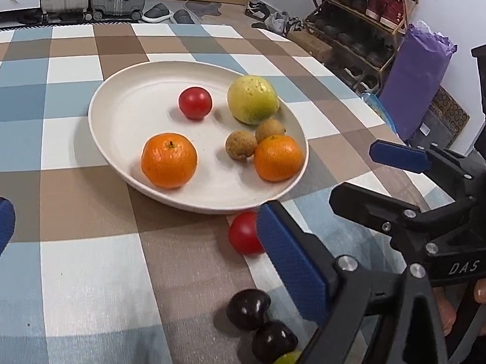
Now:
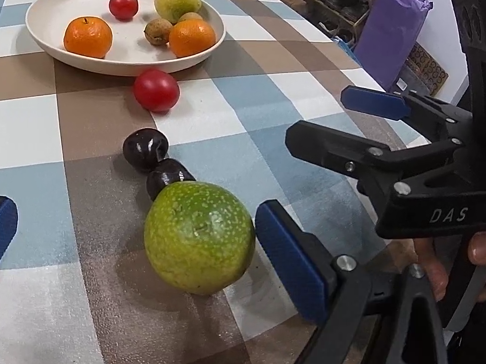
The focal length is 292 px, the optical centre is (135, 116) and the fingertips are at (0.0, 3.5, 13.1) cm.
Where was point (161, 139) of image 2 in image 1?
[266, 299]
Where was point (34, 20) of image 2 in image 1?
[97, 121]
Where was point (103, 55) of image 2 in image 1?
[185, 182]
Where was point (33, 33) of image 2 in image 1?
[97, 142]
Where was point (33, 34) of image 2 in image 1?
[97, 144]
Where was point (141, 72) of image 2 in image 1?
[235, 216]
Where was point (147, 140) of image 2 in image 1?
[253, 303]
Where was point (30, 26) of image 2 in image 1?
[94, 131]
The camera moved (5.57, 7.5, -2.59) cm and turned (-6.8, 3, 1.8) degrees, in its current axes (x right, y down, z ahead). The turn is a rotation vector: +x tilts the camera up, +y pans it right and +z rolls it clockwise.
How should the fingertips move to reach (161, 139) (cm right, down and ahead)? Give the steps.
Match in image 1: (266, 299)
Lens distortion: too large to triangulate
Depth ≈ 17.2 cm
Right of the camera = (x − centre x) × depth / focal length = (161 − 135) × 17.2 / 292 = 1.5 cm
Down from the camera = (y − centre y) × depth / focal length = (139 − 116) × 17.2 / 292 = 1.4 cm
Offset = (right, down, depth) − fingertips = (1.5, 1.4, 17.2) − (0.0, 3.5, 13.1) = (1.5, -2.1, 4.1) cm
Between the fingers? no
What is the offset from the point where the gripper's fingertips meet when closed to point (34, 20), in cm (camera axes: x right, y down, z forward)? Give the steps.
Match in image 1: (97, 121)
Lens distortion: too large to triangulate
Depth ≈ 27.1 cm
Right of the camera ≈ -10.1 cm
Down from the camera ≈ -9.7 cm
Offset = (right, down, depth) − fingertips = (-10.1, -9.7, 27.1) − (0.0, 3.5, 13.1) = (-10.1, -13.2, 14.0) cm
Between the fingers? no
